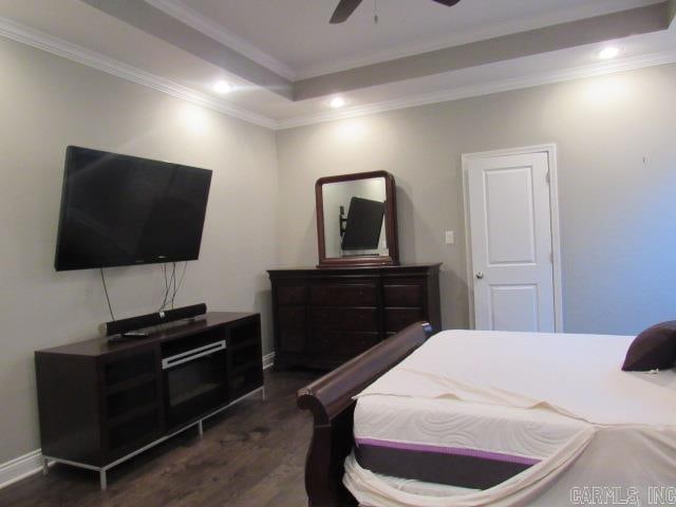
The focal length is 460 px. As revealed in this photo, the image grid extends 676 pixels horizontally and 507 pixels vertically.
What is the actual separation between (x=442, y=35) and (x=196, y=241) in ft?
8.57

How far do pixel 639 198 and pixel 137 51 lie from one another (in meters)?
3.98

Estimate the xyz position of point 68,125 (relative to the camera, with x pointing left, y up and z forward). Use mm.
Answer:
(1734, 825, 2932)

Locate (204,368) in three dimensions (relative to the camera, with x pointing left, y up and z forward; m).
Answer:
(0.98, -0.84, 3.33)

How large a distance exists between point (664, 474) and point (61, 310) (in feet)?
10.2

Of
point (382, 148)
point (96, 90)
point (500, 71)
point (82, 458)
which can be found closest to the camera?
point (82, 458)

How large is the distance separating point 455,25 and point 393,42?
0.53 meters

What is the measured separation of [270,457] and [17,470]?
141 cm

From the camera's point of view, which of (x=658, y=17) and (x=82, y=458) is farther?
(x=658, y=17)

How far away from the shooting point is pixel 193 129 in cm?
392

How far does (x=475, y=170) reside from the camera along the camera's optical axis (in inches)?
162

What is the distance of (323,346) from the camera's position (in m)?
4.31

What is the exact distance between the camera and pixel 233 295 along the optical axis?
433 centimetres

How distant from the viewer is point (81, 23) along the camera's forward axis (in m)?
2.69

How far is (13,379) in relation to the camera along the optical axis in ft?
8.49

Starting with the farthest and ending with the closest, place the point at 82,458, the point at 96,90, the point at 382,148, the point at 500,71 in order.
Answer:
1. the point at 382,148
2. the point at 500,71
3. the point at 96,90
4. the point at 82,458

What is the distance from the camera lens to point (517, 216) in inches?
158

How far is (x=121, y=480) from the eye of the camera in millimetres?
2533

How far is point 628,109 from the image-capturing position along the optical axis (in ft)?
12.2

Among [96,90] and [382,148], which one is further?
[382,148]

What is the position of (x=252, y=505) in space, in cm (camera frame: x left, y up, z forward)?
(41, -123, 222)

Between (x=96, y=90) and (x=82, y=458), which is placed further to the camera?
(x=96, y=90)

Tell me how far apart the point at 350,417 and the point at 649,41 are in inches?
141
